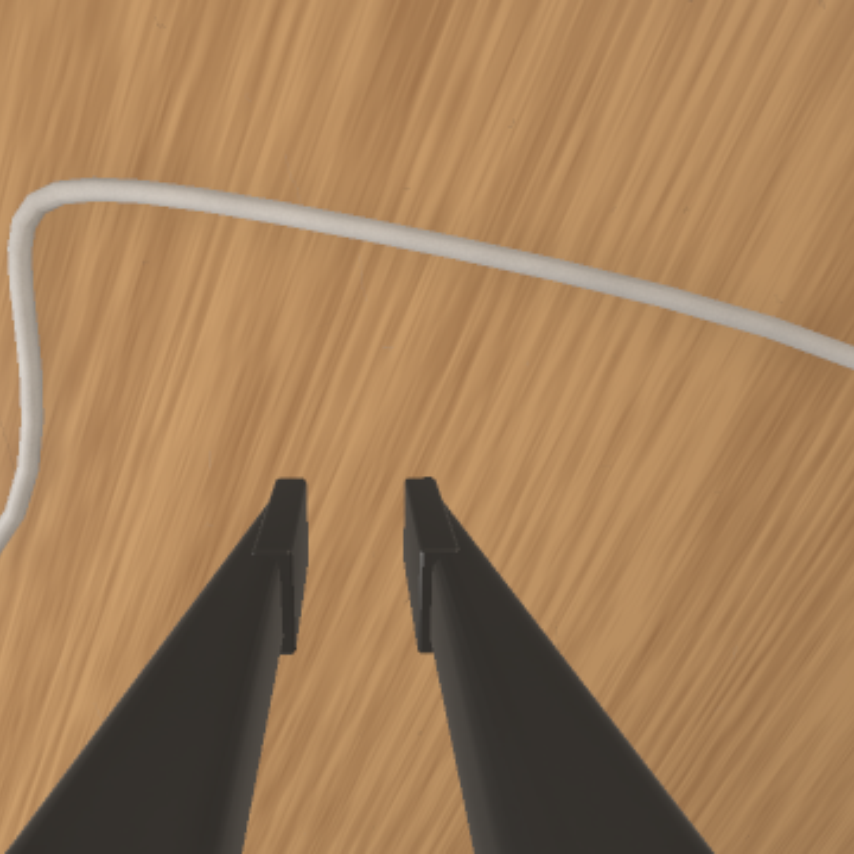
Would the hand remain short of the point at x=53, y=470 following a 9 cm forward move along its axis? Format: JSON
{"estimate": false}

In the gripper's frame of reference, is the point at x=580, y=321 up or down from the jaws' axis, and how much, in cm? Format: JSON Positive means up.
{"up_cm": 4}

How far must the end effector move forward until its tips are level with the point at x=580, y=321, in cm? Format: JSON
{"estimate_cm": 5}

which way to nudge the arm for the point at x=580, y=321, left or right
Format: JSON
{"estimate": "right"}

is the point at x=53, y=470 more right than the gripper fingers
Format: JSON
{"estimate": false}

